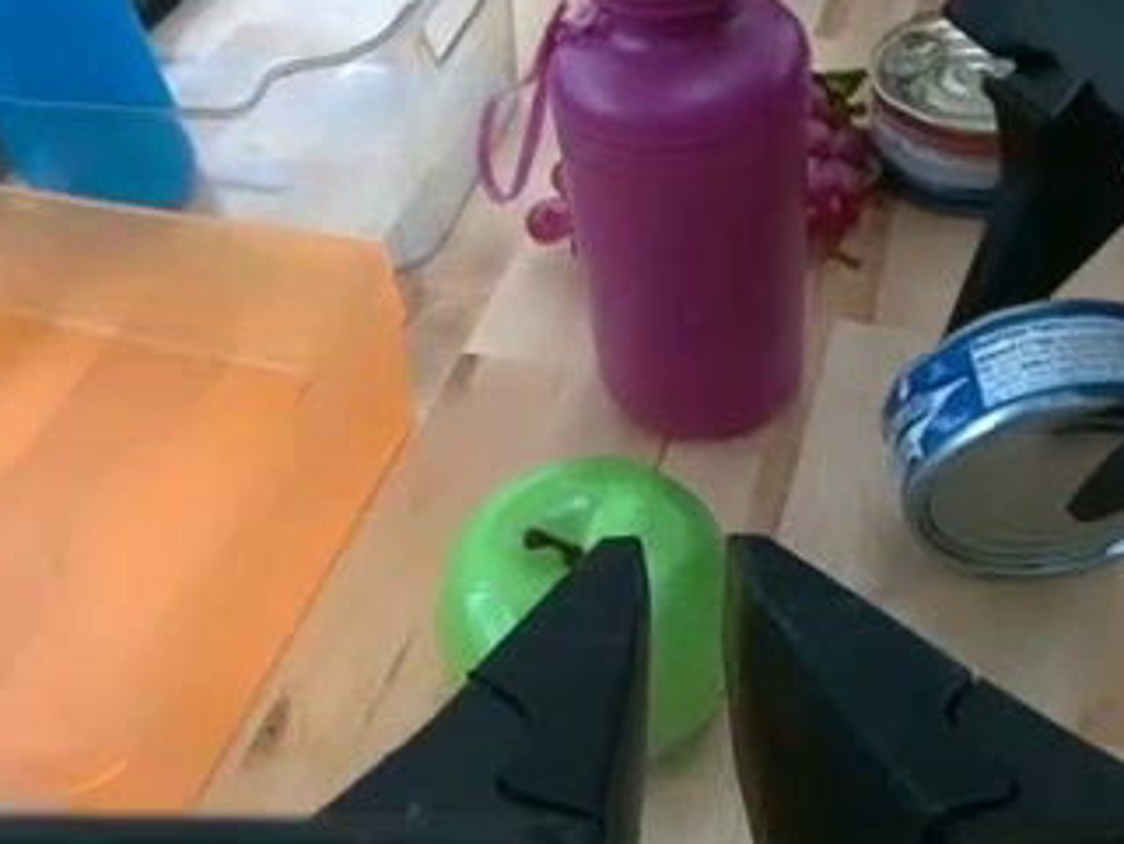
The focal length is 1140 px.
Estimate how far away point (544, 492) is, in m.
0.295
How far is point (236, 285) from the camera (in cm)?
40.9
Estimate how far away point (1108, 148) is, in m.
0.300
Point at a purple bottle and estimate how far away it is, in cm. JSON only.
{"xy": [670, 64], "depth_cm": 29.0}
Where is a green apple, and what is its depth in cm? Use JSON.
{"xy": [586, 502], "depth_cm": 29.0}
